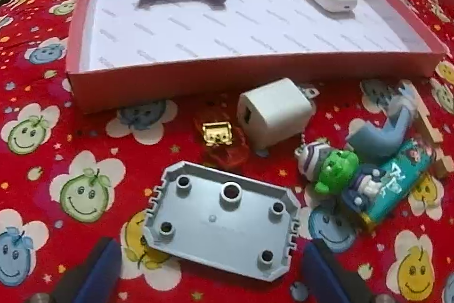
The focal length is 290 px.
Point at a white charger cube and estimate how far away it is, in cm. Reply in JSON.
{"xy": [275, 116], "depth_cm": 13.1}
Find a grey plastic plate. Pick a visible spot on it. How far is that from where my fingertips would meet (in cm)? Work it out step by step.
Where the fingertips would meet: at (209, 240), depth ≈ 13.1 cm
Grey plastic plate: at (222, 219), depth ≈ 12.7 cm
Forward = object depth - fingertip depth = 12.7 - 13.1 = -0.4 cm
Right of the fingertips ≈ 0.6 cm
Down from the fingertips ≈ -1.1 cm
Straight-line distance = √(forward² + right² + down²) = √((-0.4)² + 0.6² + (-1.1)²) = 1.3 cm
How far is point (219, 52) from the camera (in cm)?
18.1
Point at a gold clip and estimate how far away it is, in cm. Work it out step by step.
Pixel: (218, 132)
Edges: (202, 135), (232, 132)
Size in pixels = √((232 - 202)² + (135 - 132)²) = 30 px
Physical size ≈ 1.4 cm
Distance = focal length × physical size / size in pixels = 290 × 1.4 / 30 = 13.5 cm
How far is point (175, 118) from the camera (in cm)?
15.7
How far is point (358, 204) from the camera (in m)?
0.117
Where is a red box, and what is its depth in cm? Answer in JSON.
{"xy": [251, 69], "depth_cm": 14.7}
